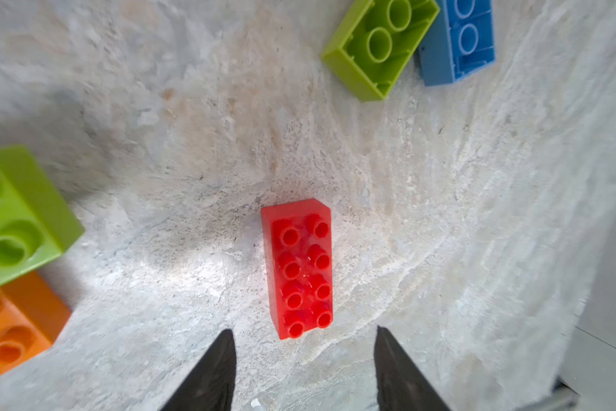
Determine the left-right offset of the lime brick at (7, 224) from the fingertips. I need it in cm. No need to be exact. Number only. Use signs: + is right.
-8
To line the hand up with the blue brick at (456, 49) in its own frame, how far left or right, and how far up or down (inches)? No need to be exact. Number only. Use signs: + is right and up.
[3, 3]
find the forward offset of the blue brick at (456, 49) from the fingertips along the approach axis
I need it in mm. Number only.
92
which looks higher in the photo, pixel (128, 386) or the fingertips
the fingertips
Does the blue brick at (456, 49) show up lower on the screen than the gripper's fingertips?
no
